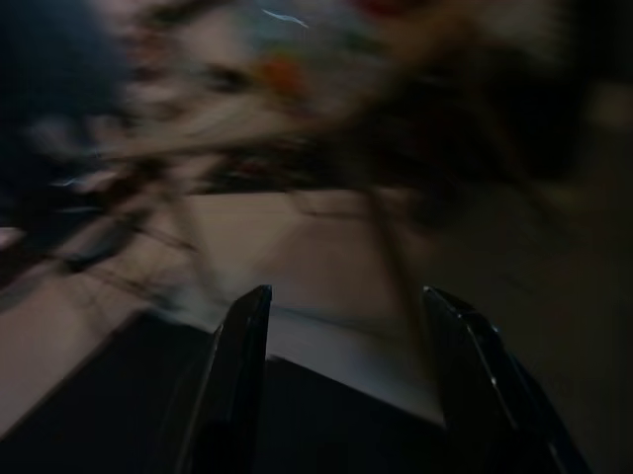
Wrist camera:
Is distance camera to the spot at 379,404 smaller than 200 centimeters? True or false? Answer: true
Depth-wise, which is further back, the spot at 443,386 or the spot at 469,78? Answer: the spot at 469,78
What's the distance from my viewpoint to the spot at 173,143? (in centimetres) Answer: roughly 91.0 centimeters
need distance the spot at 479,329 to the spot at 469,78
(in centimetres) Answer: roughly 108.3 centimeters
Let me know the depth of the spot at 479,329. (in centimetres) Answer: roughly 8.5 centimeters
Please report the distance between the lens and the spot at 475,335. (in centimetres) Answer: roughly 8.3 centimeters
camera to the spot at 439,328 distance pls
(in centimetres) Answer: roughly 10.1 centimeters
